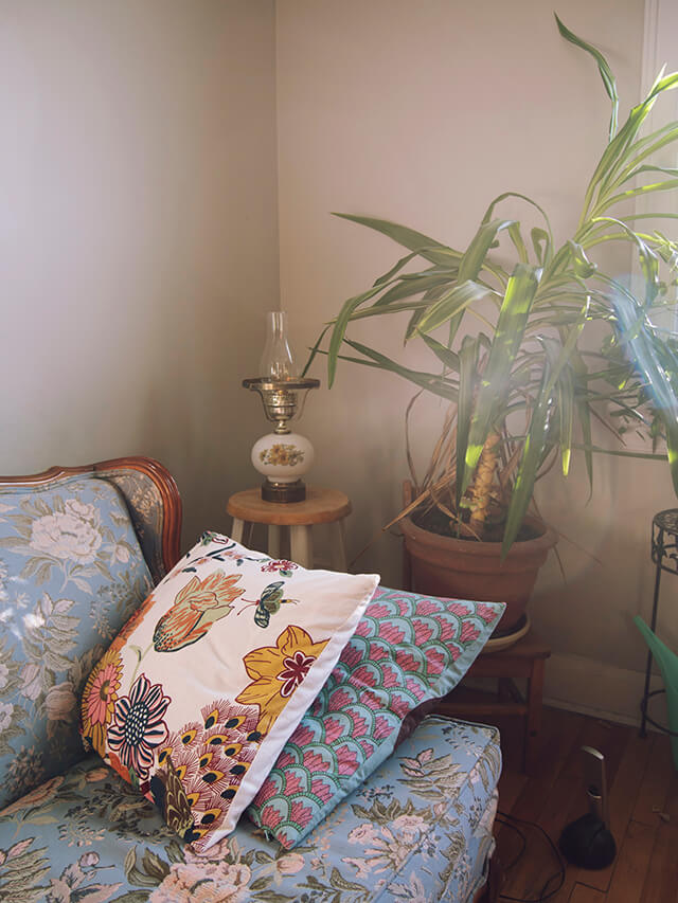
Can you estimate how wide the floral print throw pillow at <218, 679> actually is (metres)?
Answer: About 0.38 metres.
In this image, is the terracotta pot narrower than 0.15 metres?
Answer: No.
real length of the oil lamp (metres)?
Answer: About 0.41 metres.
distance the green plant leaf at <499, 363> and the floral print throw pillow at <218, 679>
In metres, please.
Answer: About 0.67 metres.
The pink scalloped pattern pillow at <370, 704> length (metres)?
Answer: About 0.43 metres.
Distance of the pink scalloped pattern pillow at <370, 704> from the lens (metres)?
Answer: About 1.37 metres.
